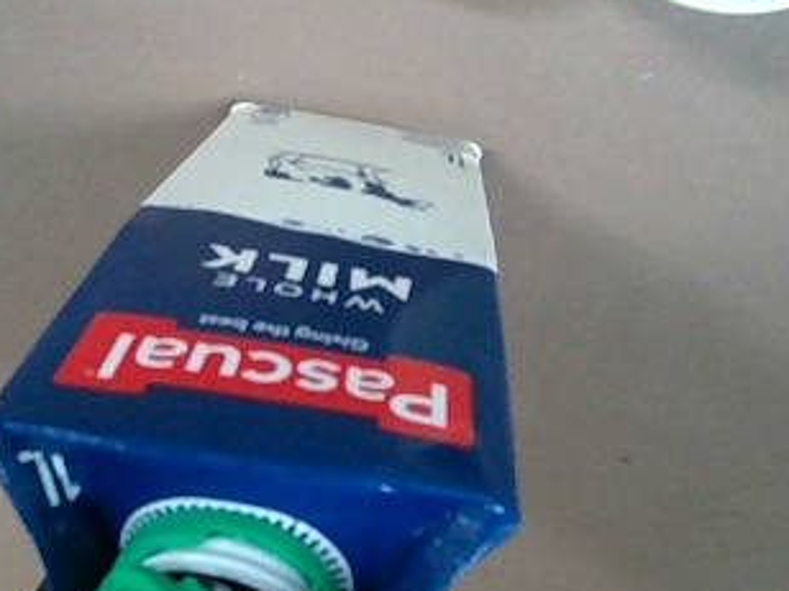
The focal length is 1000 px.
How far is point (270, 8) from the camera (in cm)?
29.6
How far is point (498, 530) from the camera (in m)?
0.117
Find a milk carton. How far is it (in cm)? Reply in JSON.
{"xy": [244, 446], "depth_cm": 11.9}
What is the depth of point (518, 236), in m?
0.312
